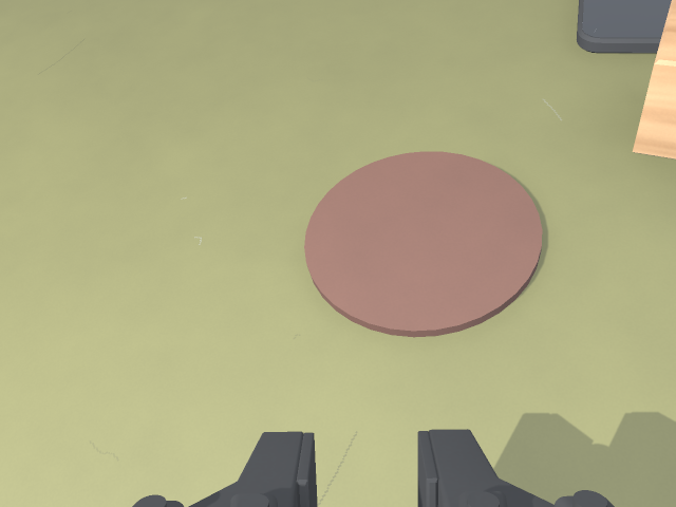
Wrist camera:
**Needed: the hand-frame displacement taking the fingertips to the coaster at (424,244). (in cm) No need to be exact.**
2 centimeters right; 1 centimeter up; 13 centimeters forward.

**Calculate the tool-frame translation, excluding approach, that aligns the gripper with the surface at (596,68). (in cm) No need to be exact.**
11 centimeters right; 8 centimeters up.

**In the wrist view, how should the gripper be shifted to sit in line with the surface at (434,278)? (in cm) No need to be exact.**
3 centimeters right; 0 centimeters up.

